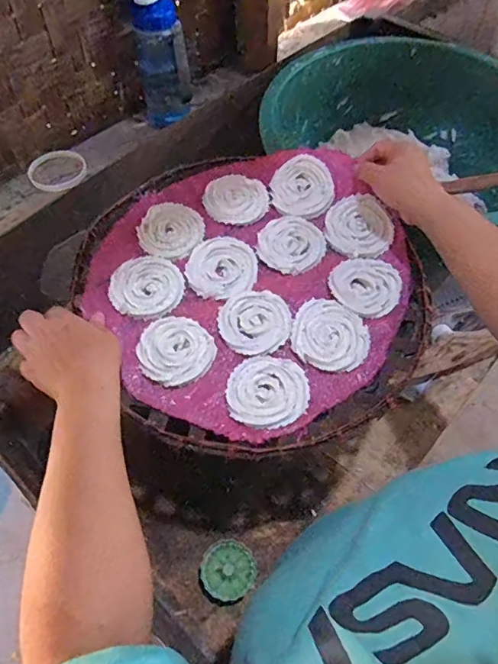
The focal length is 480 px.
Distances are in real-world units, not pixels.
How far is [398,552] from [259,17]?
33.19 inches

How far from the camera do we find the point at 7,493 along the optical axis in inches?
14.82

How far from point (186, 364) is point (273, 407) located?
94 mm

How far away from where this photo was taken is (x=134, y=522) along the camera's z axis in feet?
1.125

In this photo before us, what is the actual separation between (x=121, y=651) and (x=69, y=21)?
29.54 inches

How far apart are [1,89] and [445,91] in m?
0.706

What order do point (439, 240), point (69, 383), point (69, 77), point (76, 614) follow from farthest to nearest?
point (69, 77)
point (439, 240)
point (69, 383)
point (76, 614)

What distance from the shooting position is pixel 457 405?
0.675 m

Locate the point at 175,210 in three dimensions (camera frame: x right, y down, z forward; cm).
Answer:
(-8.7, -14.4, 56.4)

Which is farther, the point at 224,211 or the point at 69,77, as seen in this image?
the point at 69,77

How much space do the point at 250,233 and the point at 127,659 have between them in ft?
1.386

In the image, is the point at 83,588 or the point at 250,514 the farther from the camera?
the point at 250,514

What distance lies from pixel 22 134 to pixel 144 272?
1.277ft

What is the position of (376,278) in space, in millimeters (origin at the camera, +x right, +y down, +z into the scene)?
(138, -57, 517)

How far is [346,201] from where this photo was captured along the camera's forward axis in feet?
1.842

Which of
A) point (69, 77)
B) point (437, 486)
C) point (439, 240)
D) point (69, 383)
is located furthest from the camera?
point (69, 77)

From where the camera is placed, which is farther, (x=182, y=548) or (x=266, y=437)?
(x=182, y=548)

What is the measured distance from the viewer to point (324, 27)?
3.226 ft

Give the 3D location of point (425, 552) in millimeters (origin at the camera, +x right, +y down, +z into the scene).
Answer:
(110, 138, 298)

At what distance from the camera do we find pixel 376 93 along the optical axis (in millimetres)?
880

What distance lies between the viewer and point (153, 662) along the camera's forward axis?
260mm

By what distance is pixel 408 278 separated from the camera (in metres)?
0.520

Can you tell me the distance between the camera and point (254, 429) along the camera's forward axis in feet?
1.432
